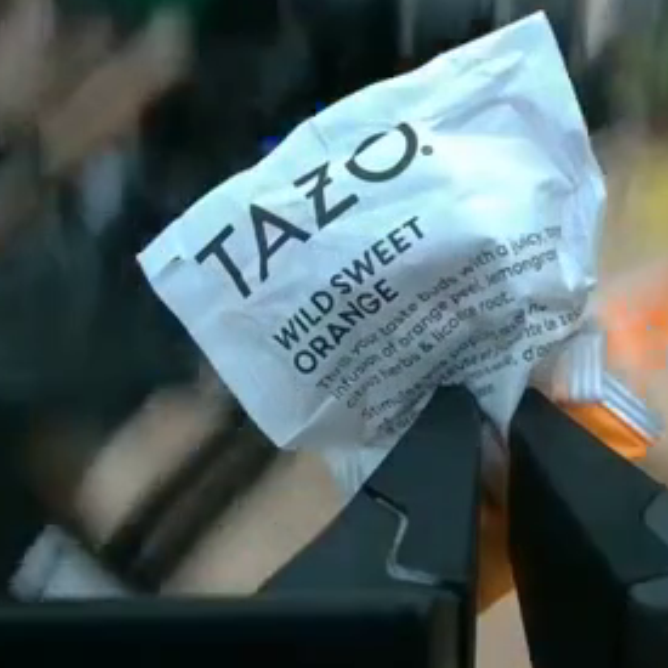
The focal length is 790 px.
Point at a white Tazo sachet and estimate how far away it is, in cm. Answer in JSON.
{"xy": [387, 229], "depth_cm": 10.2}
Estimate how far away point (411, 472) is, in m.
0.078
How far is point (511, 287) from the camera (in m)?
0.101
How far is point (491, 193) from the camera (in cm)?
10.2
